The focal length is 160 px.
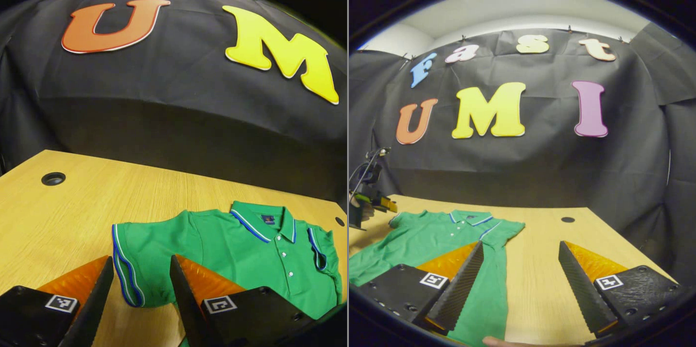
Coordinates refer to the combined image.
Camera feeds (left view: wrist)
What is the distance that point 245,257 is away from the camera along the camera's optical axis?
0.188m

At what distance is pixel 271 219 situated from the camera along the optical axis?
26.8 centimetres

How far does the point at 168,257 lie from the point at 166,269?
0.019 m

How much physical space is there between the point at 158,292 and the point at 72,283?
0.102 m

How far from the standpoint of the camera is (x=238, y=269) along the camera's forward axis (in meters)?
0.169

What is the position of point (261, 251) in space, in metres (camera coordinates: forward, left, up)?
(0.198, -0.147, -0.135)

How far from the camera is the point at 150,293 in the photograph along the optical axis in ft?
0.410

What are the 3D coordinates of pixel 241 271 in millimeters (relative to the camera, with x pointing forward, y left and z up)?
(165, -103, -148)

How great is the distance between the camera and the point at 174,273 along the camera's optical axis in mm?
117

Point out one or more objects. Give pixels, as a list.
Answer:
- wooden table [24, 228]
- green polo shirt [238, 252]

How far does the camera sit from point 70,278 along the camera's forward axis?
0.247 feet

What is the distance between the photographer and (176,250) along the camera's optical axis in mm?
186

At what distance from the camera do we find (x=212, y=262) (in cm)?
17.8

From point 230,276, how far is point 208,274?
93 millimetres
